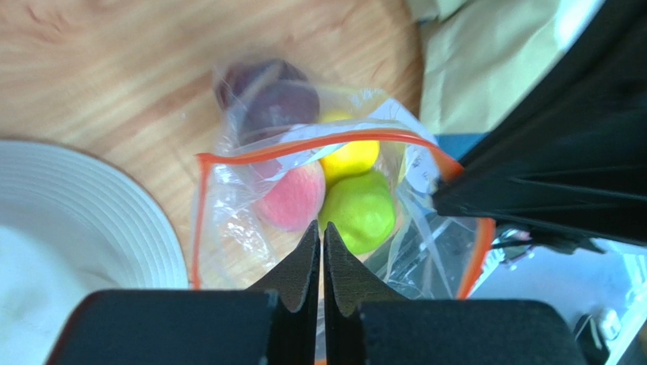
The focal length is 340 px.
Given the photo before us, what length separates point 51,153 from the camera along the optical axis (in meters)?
0.263

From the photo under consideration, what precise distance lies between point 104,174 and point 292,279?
26.3cm

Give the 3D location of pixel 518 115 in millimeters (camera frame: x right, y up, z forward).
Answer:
(69, 24, 120)

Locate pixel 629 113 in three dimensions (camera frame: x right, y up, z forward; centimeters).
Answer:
(7.8, 1.8, 8.6)

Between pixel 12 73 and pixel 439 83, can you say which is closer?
pixel 12 73

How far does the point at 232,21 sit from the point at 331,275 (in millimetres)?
306

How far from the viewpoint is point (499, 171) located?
121mm

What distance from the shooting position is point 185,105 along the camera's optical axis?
0.313 meters

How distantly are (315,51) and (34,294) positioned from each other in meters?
0.307

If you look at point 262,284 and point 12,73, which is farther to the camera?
point 12,73

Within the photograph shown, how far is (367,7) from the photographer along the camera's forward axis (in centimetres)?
38.2

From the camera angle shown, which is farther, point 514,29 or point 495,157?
point 514,29

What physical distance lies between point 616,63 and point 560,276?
0.645 m

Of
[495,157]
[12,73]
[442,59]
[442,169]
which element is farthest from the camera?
[442,59]

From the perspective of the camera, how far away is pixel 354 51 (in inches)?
15.01

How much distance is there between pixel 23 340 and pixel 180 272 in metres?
0.130

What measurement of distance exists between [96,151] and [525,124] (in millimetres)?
311

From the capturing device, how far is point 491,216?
0.141m

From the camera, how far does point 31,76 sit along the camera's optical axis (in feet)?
0.863

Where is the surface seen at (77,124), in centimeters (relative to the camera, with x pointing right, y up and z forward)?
(-20.2, 4.8, 27.9)

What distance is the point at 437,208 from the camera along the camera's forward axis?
147 mm

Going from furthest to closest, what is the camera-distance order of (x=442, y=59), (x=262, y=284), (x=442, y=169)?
(x=442, y=59), (x=442, y=169), (x=262, y=284)

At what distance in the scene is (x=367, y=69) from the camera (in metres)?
0.391
